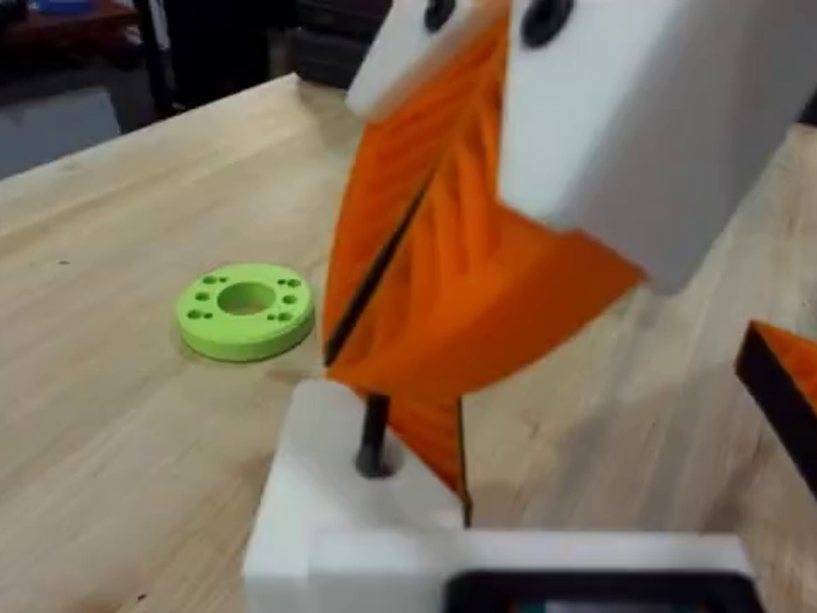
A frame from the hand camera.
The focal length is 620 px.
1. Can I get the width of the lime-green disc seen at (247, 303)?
roughly 85mm
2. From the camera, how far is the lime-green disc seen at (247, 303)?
That's 443mm.
